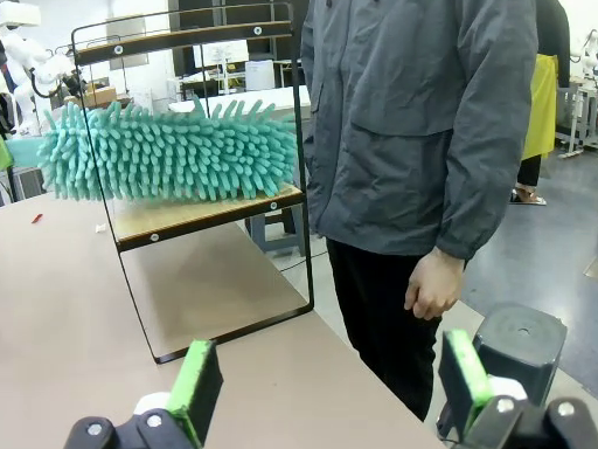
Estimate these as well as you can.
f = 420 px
<question>Would you say the spot at pixel <397, 161> sits under 90 centimetres away from the camera?</question>
<answer>yes</answer>
<question>Quick one: depth of the person at <428, 110>? (in centimetres) No need to be exact.</question>
<answer>~55 centimetres</answer>
<question>Find the depth of the spot at pixel <451, 195>. (in centimetres) No need to be exact.</question>
<answer>~52 centimetres</answer>
<question>What's the range from the camera to the spot at pixel <321, 420>? (in centimetres) No need to be exact.</question>
<answer>~37 centimetres</answer>
<question>Okay, the spot at pixel <255, 290> versus the spot at pixel <593, 13>: which one's closer to the camera?</question>
<answer>the spot at pixel <255, 290></answer>
<question>is the spot at pixel <229, 410> further away than 70 centimetres from cam</question>
<answer>no</answer>
<question>How far into the scene is the spot at pixel <54, 281>, counting from the camera? (in centimetres) No need to be exact.</question>
<answer>~62 centimetres</answer>
<question>What distance is there between the person at <428, 110> and the spot at pixel <54, 281>? (in centimetres) No need to be exact.</question>
<answer>~65 centimetres</answer>
